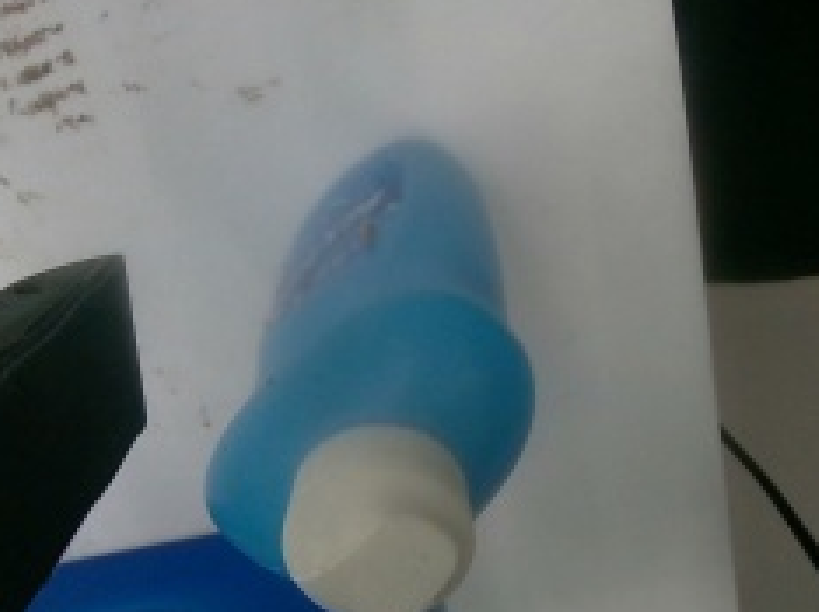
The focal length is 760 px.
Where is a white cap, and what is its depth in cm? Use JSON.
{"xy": [376, 533], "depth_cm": 11.8}
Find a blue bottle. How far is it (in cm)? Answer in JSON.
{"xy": [372, 445], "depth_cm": 13.1}
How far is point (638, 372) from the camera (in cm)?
33.2
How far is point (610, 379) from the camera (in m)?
0.332
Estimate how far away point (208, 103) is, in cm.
28.8
